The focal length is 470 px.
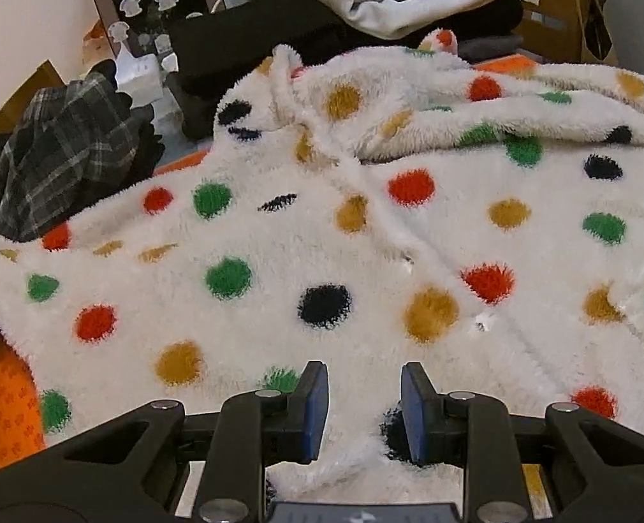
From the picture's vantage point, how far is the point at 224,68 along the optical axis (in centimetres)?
54.0

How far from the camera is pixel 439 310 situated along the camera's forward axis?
285 millimetres

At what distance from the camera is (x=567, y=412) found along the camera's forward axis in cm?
8.0

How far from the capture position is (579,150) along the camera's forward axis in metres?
0.388

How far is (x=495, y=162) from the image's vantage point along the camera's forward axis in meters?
0.390

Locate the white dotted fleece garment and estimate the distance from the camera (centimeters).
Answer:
(442, 240), 34.7 centimeters

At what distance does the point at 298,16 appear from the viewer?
0.568 m

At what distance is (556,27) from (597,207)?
37.51 inches

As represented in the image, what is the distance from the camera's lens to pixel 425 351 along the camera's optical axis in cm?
27.4

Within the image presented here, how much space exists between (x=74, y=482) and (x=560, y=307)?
29.4 centimetres

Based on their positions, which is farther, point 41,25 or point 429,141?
point 41,25

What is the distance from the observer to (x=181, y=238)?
406mm

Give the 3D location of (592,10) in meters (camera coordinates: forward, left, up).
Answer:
(0.878, -0.634, 0.604)

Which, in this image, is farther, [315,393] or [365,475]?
[365,475]

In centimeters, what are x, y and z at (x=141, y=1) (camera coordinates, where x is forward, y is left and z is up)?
(84.2, 39.2, 54.3)

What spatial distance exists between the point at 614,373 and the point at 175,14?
100.8 cm

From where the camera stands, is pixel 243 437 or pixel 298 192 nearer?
pixel 243 437

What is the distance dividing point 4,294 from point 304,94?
343 millimetres
